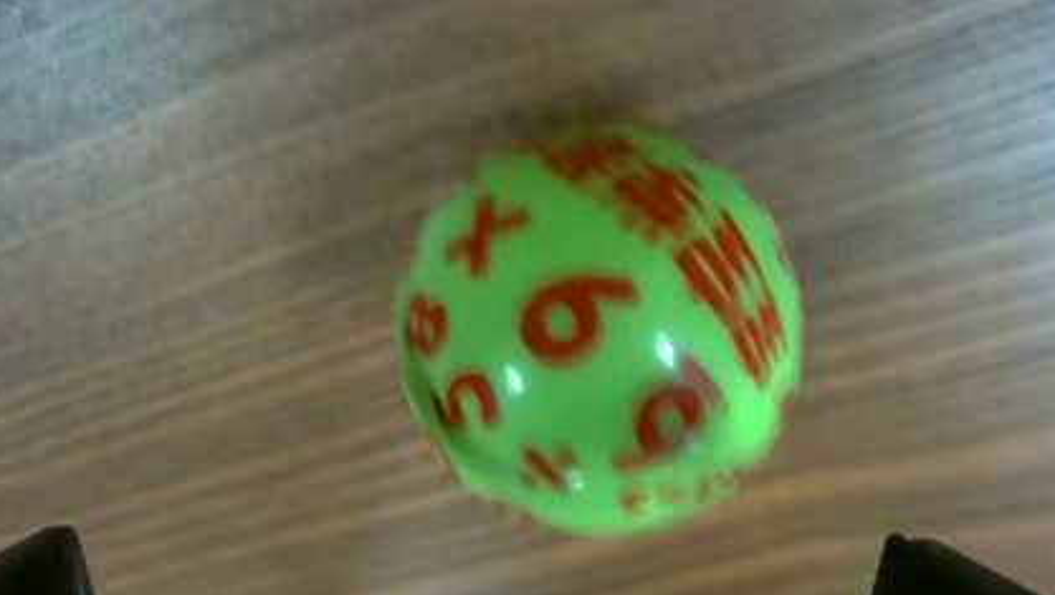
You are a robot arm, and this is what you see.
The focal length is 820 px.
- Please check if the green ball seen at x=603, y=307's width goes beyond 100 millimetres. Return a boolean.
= false
